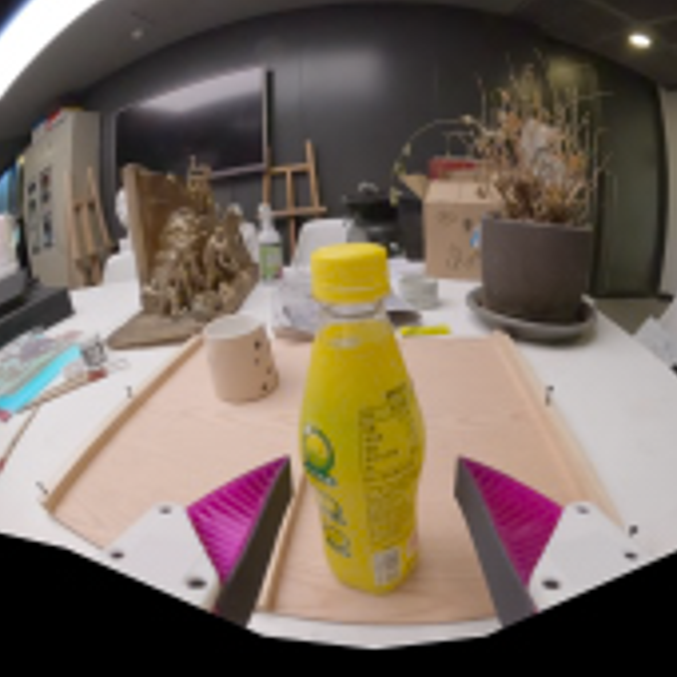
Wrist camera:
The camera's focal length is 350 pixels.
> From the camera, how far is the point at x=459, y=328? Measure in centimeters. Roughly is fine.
Around 62 cm
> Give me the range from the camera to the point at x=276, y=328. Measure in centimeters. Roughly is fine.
Around 62 cm
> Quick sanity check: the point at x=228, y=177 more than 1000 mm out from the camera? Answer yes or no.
Yes
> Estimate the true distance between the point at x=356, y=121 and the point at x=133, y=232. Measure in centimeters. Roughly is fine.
Around 215 cm
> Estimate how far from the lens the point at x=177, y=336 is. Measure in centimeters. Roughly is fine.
Around 63 cm
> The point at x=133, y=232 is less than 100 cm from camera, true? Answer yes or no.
Yes
